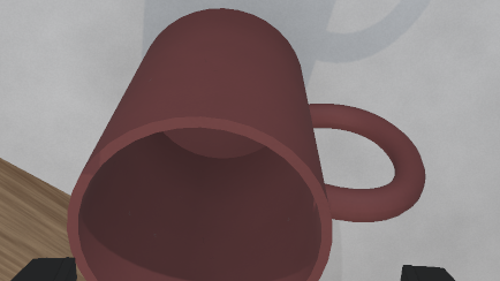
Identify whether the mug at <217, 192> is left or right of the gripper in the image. left
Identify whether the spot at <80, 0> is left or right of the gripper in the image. left
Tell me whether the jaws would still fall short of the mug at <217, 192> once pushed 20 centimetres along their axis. no
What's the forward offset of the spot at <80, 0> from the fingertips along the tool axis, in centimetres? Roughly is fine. 13 centimetres
